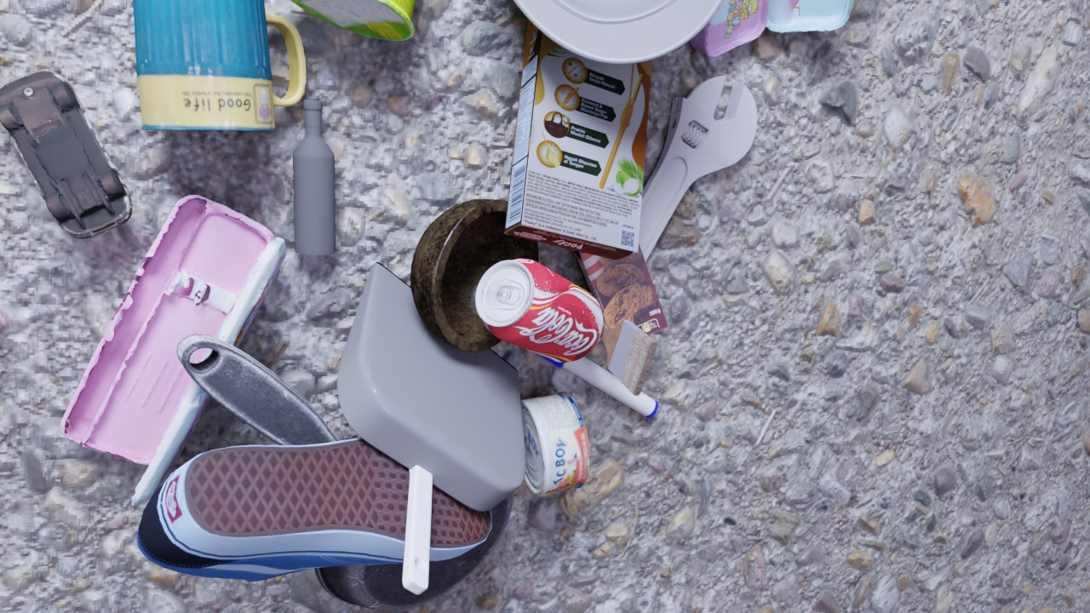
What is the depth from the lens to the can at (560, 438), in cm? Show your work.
Edge pixels: (555, 393), (559, 492)
Real size across the line of sight ≈ 8.7 cm
Apparent size = √((559 − 555)² + (492 − 393)²) = 99 px
Focal length ≈ 780 px
Distance from the camera = focal length × real size / apparent size = 780 × 8.7 / 99 = 68.5 cm
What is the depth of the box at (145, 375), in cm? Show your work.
Edge pixels: (276, 236), (131, 505)
Real size across the line of sight ≈ 21.1 cm
Apparent size = √((276 − 131)² + (505 − 236)²) = 306 px
Distance from the camera = focal length × real size / apparent size = 780 × 21.1 / 306 = 53.8 cm
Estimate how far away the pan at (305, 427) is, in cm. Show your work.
Edge pixels: (176, 350), (502, 530)
Real size across the line of sight ≈ 28.3 cm
Apparent size = √((502 − 176)² + (530 − 350)²) = 372 px
Distance from the camera = focal length × real size / apparent size = 780 × 28.3 / 372 = 59.3 cm
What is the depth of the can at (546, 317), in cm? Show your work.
Edge pixels: (481, 277), (596, 344)
Real size across the line of sight ≈ 10.4 cm
Apparent size = √((596 − 481)² + (344 − 277)²) = 133 px
Distance from the camera = focal length × real size / apparent size = 780 × 10.4 / 133 = 61.0 cm
